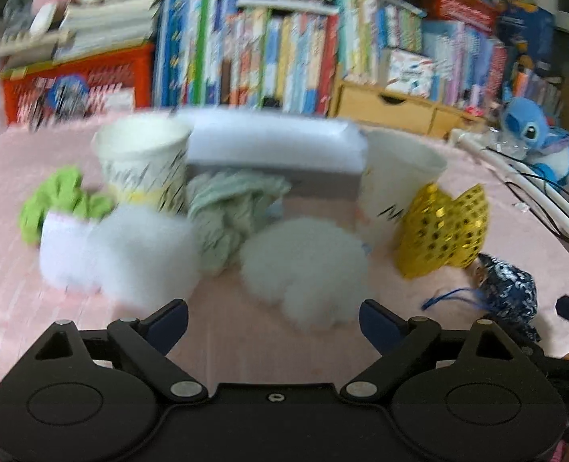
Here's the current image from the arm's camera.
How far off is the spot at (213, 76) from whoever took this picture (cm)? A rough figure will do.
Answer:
About 54 cm.
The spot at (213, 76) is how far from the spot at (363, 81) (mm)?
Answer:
About 319 mm.
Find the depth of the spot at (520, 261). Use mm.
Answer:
About 282 mm.
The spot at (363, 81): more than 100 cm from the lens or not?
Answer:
No.
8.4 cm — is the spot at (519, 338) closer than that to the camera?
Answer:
No.
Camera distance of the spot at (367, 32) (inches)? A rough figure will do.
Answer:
About 22 in.
